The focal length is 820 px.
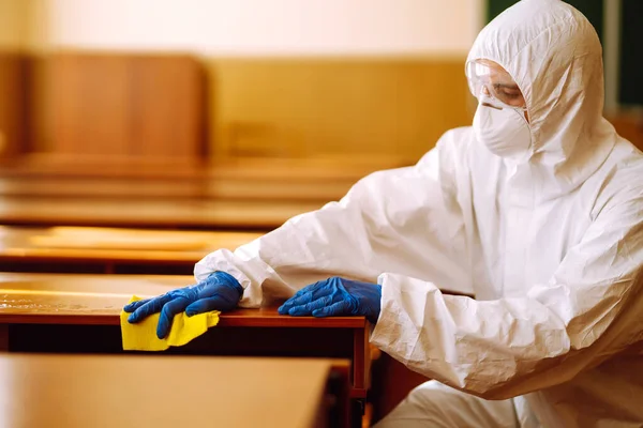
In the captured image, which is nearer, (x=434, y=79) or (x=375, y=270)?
(x=375, y=270)

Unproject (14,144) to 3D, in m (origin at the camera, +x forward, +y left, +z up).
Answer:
(7.35, 2.74, 0.62)

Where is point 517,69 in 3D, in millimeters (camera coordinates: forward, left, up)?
(1727, -410, 304)

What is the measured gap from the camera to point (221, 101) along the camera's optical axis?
24.3 feet

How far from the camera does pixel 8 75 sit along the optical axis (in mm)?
7176

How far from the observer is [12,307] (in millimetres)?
1566

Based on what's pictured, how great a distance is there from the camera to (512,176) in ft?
6.00

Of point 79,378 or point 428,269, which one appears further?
point 428,269

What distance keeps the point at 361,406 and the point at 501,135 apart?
0.64 meters

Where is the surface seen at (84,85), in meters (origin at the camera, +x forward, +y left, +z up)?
(6.95, 2.00, 1.09)

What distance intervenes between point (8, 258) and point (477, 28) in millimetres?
5423

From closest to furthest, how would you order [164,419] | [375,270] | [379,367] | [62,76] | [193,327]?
[164,419]
[193,327]
[375,270]
[379,367]
[62,76]

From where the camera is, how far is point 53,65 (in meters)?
7.29

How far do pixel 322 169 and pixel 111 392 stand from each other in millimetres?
6162

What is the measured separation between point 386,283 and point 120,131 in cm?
581

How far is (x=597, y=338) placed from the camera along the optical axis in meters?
1.53

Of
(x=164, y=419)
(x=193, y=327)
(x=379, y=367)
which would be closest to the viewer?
(x=164, y=419)

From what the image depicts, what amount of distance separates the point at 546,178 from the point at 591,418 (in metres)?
0.52

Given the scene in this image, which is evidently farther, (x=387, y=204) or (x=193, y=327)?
(x=387, y=204)

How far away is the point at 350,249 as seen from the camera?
5.84 ft

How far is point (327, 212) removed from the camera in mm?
1791

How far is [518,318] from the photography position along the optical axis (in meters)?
1.51

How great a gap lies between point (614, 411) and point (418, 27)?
5.76 meters
